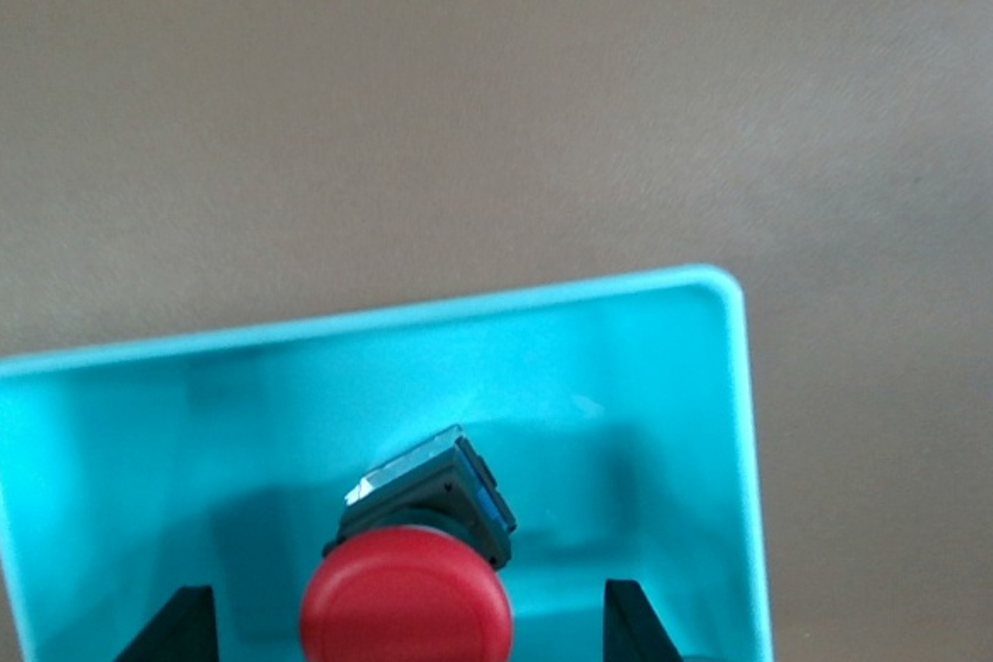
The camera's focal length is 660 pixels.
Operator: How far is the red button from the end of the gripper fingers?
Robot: 2 inches
